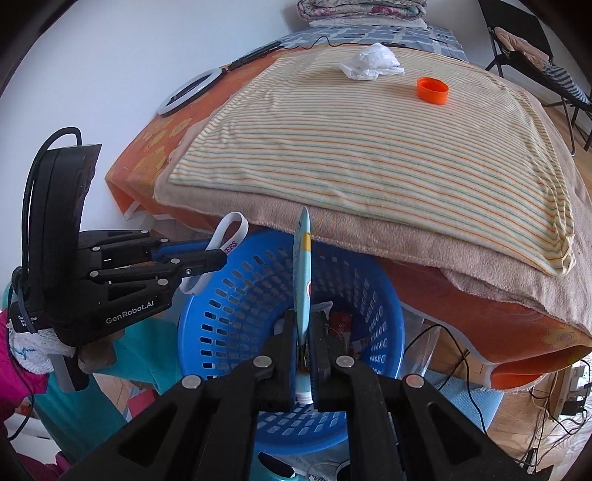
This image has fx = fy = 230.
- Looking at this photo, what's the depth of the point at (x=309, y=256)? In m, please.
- Approx. 0.119 metres.
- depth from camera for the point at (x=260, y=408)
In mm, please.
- Approx. 65 millimetres.
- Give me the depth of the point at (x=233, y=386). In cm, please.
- Approx. 6.4 centimetres.
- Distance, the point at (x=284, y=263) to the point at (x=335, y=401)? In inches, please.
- Approx. 10.5 inches.
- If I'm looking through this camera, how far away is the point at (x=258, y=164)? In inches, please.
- Approx. 9.4 inches.
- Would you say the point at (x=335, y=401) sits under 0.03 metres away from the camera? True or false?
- False.
